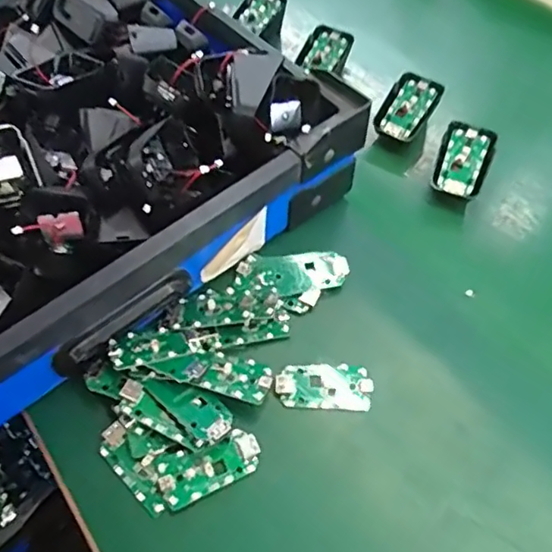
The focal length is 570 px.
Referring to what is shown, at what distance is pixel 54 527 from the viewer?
1.463 feet

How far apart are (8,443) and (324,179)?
342 mm

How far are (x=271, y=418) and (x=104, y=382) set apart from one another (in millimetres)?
112

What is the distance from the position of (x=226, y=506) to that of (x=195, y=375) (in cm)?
8.2

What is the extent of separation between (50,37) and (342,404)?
0.430 metres

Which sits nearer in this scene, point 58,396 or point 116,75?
point 58,396

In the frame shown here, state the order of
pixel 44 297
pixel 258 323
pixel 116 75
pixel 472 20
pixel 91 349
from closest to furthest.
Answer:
pixel 44 297 < pixel 91 349 < pixel 258 323 < pixel 116 75 < pixel 472 20

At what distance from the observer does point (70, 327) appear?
344 millimetres

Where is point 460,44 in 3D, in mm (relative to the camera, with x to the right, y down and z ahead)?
(271, -341, 838)

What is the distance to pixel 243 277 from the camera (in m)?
0.432

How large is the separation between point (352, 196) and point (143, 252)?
0.686 ft

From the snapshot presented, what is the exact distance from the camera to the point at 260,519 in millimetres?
352

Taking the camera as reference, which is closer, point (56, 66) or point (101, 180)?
point (101, 180)

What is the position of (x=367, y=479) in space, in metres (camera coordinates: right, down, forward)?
(0.056, 0.126, 0.362)

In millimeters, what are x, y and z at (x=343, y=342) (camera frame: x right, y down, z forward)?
(48, 48, 416)

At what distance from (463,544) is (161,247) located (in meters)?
0.251

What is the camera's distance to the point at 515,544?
1.118ft

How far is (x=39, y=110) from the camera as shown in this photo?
443mm

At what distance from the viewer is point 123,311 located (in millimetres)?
371

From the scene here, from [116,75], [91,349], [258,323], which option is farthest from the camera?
[116,75]

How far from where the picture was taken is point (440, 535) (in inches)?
13.46

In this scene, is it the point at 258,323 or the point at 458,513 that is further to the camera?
the point at 258,323

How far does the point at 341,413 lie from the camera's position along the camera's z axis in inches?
15.16
